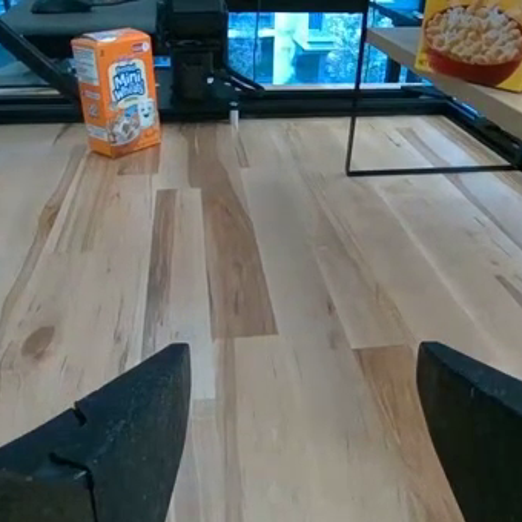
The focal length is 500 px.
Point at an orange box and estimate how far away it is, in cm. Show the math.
Pixel: (111, 52)
Edges: (109, 32), (126, 152)
Size in the image = √((126 - 109)² + (152 - 32)²) = 121 px
Actual size ≈ 12.6 cm
Depth = focal length × actual size / size in the image = 500 × 12.6 / 121 = 52.1 cm
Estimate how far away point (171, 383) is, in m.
0.089
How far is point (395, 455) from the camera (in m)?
0.253
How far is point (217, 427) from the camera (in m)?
0.266
